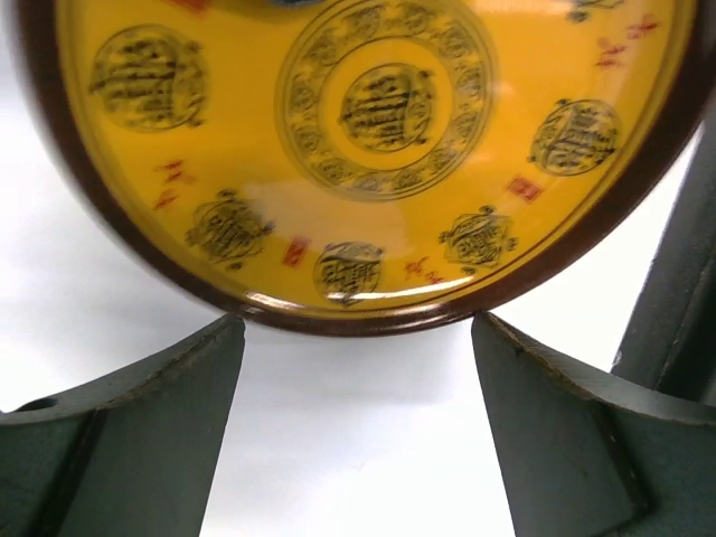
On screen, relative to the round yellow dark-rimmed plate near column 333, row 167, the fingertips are lower.
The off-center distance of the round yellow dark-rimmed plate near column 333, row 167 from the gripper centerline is 0.8 cm to the left.
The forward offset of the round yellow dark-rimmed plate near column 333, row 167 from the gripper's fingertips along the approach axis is 2.0 cm.
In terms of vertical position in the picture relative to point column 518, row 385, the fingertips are further up.
